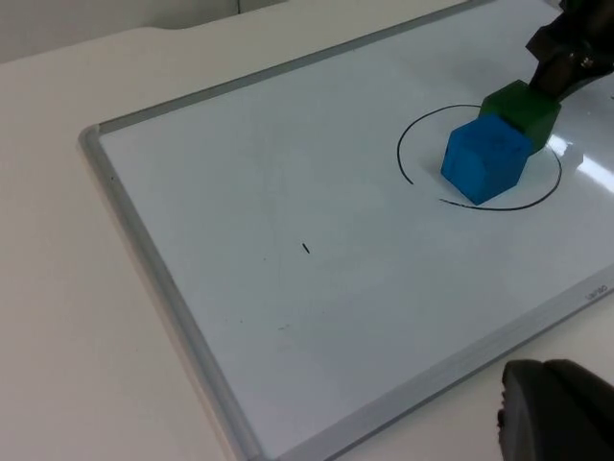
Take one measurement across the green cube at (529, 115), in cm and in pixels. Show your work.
Actual size ≈ 6.1 cm
Edge pixels: (496, 92), (551, 131)
Size in pixels = √((551 - 496)² + (131 - 92)²) = 67 px
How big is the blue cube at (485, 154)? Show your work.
Actual size ≈ 6.6 cm
Edge pixels: (460, 191), (507, 125)
Size in pixels = √((507 - 460)² + (191 - 125)²) = 81 px
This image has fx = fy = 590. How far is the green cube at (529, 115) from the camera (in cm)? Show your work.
Distance = focal length · actual size / size in pixels = 590 · 6.1 / 67 = 53.7 cm
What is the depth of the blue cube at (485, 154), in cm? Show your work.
Distance = focal length · actual size / size in pixels = 590 · 6.6 / 81 = 48.1 cm
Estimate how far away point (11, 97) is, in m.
0.61
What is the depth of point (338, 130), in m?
0.58
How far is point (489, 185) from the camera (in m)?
0.50
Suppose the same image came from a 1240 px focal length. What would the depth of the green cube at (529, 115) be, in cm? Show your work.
Distance = focal length · actual size / size in pixels = 1240 · 6.1 / 67 = 112.9 cm
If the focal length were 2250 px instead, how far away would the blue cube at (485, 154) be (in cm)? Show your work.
Distance = focal length · actual size / size in pixels = 2250 · 6.6 / 81 = 183.3 cm
